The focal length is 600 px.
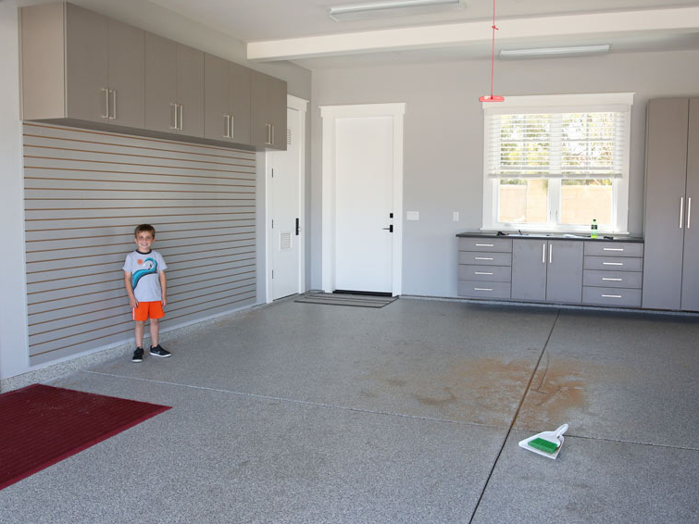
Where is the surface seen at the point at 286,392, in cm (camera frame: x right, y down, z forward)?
(-42, 88, 410)

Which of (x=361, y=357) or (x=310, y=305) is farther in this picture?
(x=310, y=305)

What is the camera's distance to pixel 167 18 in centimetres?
549

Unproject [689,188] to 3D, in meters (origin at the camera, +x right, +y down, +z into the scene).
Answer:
(3.58, -0.78, 6.12)

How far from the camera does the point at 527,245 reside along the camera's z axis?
264 inches

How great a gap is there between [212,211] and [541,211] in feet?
12.5

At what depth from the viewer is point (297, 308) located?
7040 mm

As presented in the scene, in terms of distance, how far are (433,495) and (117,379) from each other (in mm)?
2729

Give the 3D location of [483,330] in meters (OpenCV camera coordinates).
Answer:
(1.33, 0.68, 5.91)

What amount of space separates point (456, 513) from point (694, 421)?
186 cm

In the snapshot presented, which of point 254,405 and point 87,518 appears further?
point 254,405

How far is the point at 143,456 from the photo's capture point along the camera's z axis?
3132mm

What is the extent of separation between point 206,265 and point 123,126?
1894mm

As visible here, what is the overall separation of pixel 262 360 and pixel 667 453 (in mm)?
2976

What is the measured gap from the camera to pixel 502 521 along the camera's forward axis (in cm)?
247

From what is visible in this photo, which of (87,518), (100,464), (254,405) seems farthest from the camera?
(254,405)

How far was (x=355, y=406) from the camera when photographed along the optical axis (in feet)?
12.5

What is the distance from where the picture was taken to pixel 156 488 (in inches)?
110

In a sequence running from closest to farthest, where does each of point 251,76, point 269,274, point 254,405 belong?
point 254,405, point 251,76, point 269,274

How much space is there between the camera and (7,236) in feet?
13.5

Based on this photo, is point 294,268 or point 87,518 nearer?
point 87,518

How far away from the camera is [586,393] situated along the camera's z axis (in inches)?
157

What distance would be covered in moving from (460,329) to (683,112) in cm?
328
